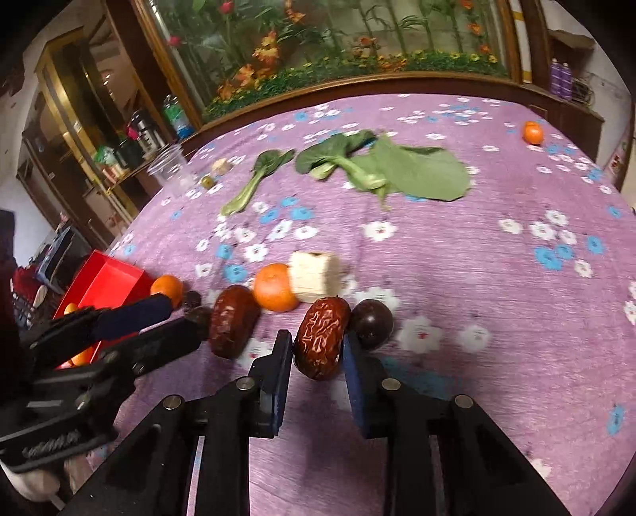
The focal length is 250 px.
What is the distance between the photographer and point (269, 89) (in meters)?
0.986

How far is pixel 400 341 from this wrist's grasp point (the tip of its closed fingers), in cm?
4.8

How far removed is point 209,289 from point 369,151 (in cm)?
24.2

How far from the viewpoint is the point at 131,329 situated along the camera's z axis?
0.120 meters

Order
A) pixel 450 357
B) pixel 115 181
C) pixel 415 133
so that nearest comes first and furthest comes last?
pixel 450 357, pixel 415 133, pixel 115 181

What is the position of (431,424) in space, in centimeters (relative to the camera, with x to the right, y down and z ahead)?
(3.8, 4.9, 6.1)

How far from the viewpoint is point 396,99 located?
0.404 meters

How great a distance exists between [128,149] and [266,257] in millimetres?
1758

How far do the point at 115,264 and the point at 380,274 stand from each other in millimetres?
341

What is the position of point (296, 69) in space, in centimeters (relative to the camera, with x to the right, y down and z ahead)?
(-8.9, -103.9, 91.5)

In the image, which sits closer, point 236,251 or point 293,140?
point 236,251

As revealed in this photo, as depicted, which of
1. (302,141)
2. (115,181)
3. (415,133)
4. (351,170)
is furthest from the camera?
(115,181)

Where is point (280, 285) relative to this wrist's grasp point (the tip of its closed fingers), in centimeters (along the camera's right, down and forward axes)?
(-2.2, -2.9, 2.2)

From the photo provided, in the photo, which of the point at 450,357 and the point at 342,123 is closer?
the point at 450,357

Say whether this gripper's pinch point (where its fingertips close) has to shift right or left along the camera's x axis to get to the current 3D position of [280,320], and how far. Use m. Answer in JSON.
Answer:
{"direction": "left", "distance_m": 0.024}

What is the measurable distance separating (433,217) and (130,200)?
229.3cm

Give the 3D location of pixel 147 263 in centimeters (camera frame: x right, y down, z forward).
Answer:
(-22.4, -1.4, 27.3)

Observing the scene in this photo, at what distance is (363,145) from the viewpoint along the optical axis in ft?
0.954

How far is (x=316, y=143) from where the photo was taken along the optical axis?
13.46 inches

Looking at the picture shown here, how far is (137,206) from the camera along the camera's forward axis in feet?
5.523

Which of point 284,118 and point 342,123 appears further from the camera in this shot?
point 284,118

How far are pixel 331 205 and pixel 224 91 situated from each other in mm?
1358

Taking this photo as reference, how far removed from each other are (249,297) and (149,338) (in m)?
0.077

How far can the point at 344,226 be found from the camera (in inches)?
7.86

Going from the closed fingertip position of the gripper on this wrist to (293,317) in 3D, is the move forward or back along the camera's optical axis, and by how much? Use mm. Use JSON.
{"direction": "forward", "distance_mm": 32}

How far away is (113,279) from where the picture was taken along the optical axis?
272 mm

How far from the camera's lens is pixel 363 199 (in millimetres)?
215
